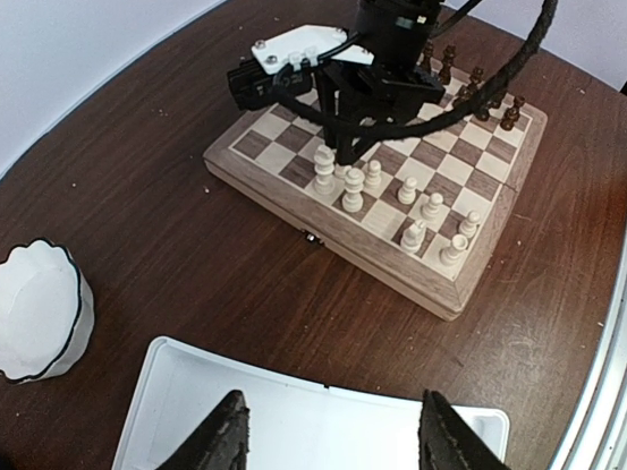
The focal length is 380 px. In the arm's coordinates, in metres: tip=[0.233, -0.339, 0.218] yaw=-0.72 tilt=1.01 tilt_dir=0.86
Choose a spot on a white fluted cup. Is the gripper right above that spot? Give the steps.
White fluted cup: at (32, 309)
Going straight down, the gripper lands at: (337, 427)
Gap right in the image ≈ -0.307 m
Gap up in the image ≈ 0.073 m
Image right, in the arm's axes = (cos(yaw), sin(yaw)) = (cos(-0.72), sin(-0.72)) = (0.752, -0.659)
Image up, in the arm's axes = (-sin(yaw), cos(yaw)) = (0.659, 0.752)
Move = gap right × image right + gap up × image up = -0.307 × (0.752, -0.659) + 0.073 × (0.659, 0.752) = (-0.183, 0.257) m
New position = tip + move = (0.233, -0.339) + (-0.183, 0.257) = (0.050, -0.082) m
Length of the move = √((-0.183)² + 0.257²) = 0.315 m
Lined up (within 0.02 m)? 0.315 ≥ 0.02, so no
